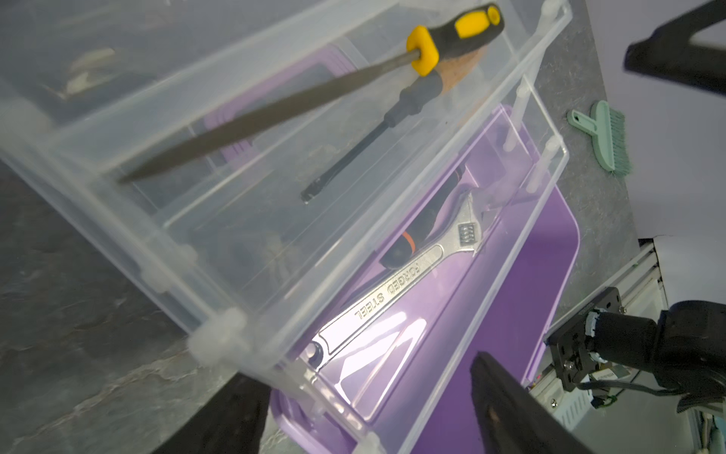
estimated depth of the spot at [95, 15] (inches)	6.1
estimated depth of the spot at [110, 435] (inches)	5.5
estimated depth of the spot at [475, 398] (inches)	3.7
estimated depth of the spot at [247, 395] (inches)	3.0
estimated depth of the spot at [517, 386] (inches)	2.9
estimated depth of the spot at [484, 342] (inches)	8.9
